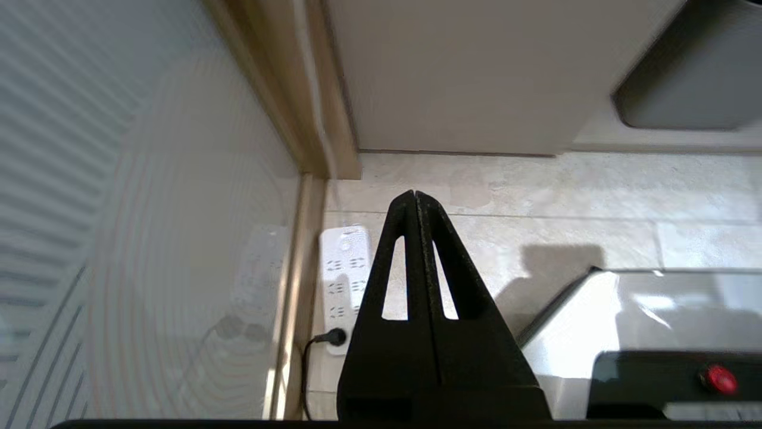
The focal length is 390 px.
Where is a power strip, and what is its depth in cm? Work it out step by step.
Location: (345, 242)
Edge pixels: (346, 227), (346, 332)
Size in the image = 332 − 227 = 105 px
Real size ≈ 19.4 cm
Depth = focal length × real size / size in the image = 390 × 19.4 / 105 = 72.1 cm
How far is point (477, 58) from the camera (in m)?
0.536
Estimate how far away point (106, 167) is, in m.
0.252
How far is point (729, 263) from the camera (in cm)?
70.9
